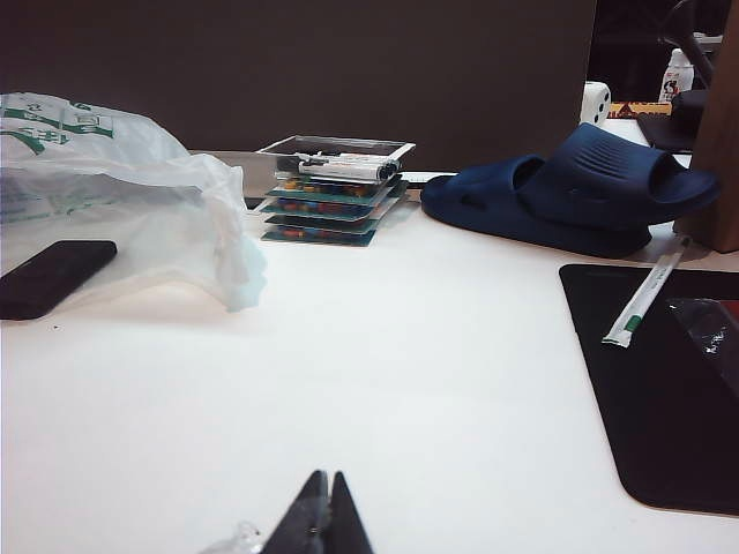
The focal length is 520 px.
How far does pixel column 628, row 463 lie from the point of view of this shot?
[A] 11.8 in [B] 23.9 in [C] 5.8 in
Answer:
A
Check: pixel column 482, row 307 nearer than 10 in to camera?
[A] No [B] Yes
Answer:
A
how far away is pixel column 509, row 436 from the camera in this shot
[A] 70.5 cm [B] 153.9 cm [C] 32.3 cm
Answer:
C
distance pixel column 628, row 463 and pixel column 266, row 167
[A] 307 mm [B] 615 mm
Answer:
B
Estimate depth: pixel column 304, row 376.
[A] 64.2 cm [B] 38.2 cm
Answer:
B
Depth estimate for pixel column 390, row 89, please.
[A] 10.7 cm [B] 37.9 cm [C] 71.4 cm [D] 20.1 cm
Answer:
C
